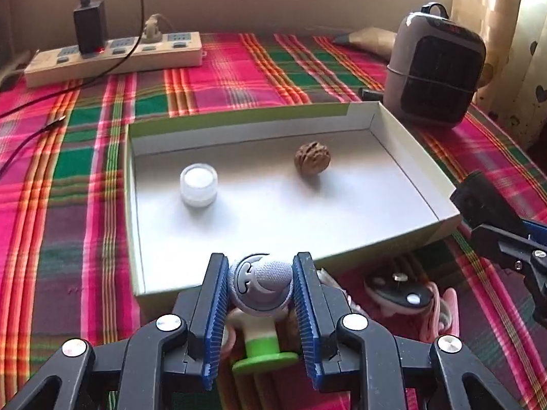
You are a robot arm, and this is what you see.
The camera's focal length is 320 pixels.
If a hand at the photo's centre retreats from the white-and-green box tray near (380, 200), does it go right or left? left
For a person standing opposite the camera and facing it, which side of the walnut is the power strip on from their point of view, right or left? right
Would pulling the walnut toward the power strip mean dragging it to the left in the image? yes
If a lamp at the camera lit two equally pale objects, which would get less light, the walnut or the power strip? the power strip
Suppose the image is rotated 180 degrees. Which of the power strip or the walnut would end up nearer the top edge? the walnut
